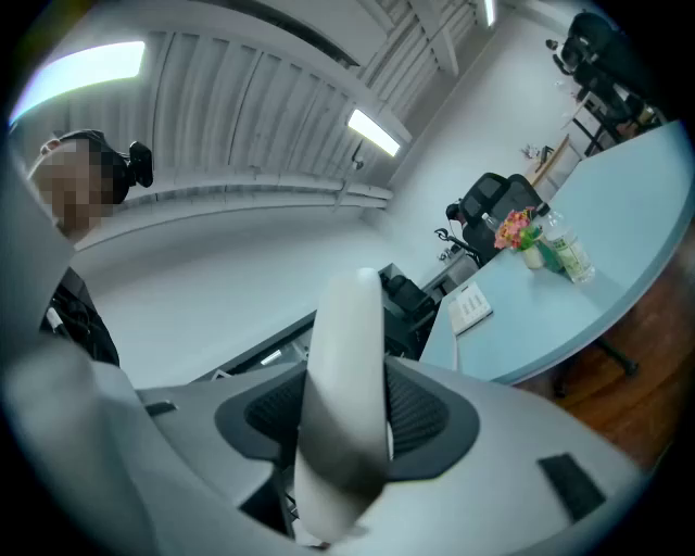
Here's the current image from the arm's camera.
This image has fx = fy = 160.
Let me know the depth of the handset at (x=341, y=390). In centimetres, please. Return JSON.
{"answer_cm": 8.1}
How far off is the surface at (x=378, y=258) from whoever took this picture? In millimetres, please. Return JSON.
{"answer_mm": 2789}
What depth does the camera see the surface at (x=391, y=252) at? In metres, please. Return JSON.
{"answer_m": 3.182}
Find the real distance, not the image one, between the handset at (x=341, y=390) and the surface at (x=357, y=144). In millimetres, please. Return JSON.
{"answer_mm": 3179}
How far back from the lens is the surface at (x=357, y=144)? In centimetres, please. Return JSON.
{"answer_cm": 230.6}
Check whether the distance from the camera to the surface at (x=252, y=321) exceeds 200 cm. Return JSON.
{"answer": false}
